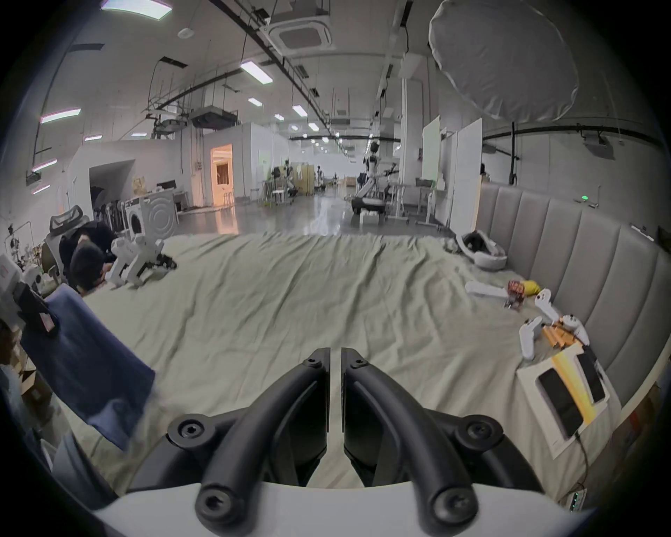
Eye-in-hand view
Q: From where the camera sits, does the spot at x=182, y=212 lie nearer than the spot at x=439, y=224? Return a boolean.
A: false
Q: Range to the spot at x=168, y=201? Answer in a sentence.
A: The spot at x=168, y=201 sits 6.4 ft from the camera.
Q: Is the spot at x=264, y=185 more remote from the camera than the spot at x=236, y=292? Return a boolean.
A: true
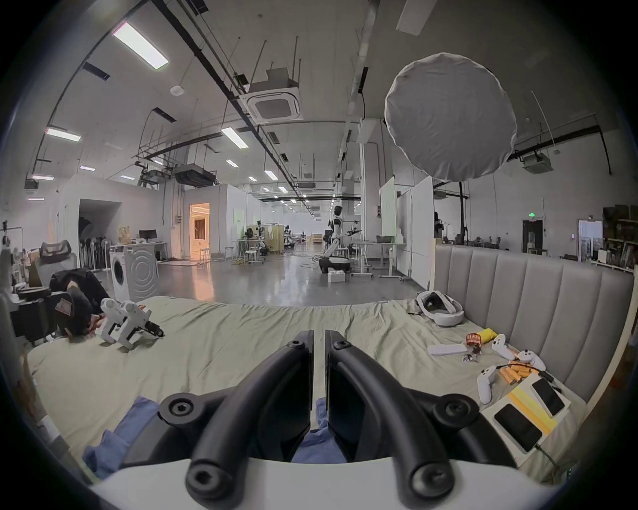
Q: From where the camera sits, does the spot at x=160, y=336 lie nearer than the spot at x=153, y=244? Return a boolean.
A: true
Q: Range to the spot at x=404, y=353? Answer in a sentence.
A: The spot at x=404, y=353 sits 1.8 ft from the camera.
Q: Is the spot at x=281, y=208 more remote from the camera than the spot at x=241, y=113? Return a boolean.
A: true
